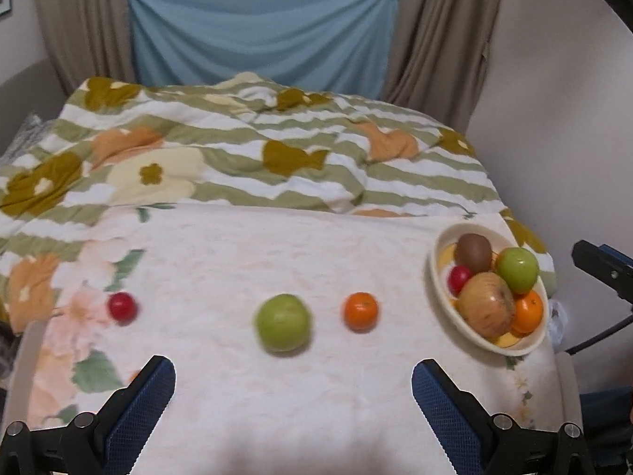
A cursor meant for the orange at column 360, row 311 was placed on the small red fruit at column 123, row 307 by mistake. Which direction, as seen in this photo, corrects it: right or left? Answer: Right
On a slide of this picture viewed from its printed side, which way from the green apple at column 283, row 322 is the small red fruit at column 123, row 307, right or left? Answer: Left
